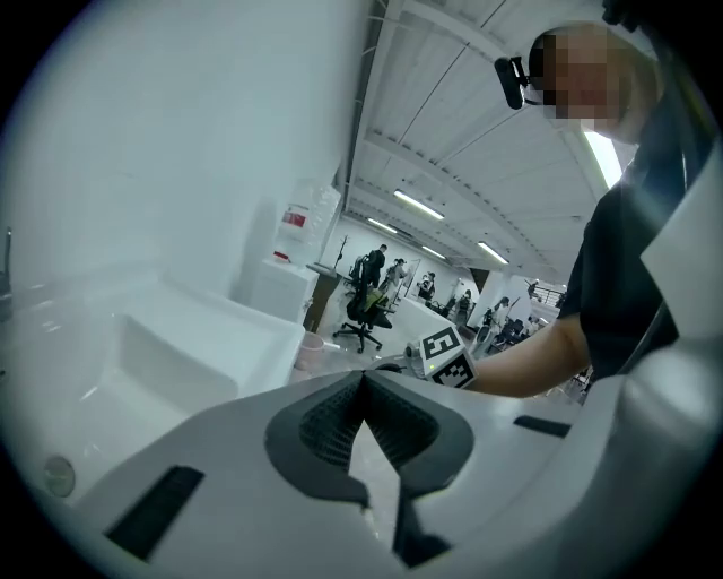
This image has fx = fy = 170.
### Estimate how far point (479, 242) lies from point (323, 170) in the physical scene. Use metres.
4.08 m

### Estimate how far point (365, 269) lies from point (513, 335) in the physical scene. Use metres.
4.60 m

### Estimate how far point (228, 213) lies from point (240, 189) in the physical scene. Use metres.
0.12 m

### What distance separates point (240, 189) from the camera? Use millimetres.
609 mm

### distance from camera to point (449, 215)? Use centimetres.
383 cm

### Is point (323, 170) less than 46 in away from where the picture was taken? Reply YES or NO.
NO

